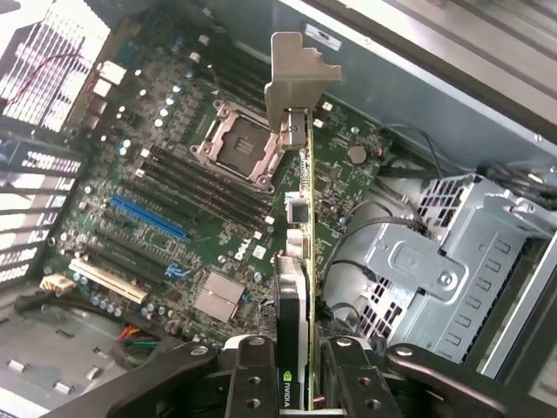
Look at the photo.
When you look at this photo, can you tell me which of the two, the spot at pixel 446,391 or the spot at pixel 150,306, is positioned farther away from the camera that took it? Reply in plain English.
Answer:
The spot at pixel 150,306, by depth.
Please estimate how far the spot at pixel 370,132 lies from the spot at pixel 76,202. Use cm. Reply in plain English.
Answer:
Roughly 33.3 cm.
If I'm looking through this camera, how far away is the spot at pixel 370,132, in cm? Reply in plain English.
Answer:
I'd say 38.0 cm.
